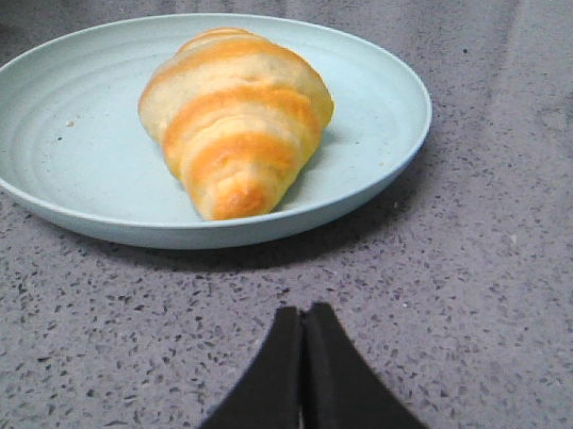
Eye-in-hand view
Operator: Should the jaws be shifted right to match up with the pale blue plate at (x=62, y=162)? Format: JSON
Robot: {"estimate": false}
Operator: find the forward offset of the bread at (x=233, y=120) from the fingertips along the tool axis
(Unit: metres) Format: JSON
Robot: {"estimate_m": 0.119}
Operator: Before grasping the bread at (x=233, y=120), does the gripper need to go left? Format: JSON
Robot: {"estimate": true}
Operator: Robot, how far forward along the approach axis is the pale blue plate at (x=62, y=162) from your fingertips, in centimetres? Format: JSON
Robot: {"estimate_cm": 12.8}
